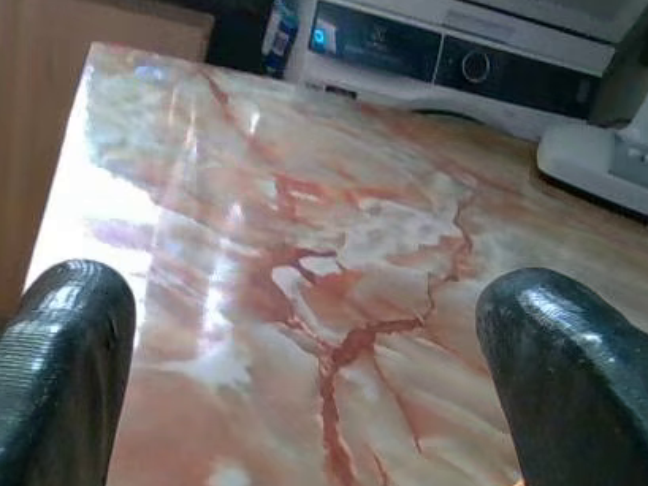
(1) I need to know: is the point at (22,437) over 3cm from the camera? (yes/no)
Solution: Yes
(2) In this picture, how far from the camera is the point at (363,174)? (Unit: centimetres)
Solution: 57.8cm
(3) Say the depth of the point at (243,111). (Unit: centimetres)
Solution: 64.4cm
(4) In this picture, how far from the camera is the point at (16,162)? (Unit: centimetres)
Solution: 102.2cm
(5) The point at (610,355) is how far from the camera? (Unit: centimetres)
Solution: 7.9cm
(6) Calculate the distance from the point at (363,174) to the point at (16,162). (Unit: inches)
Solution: 27.9in
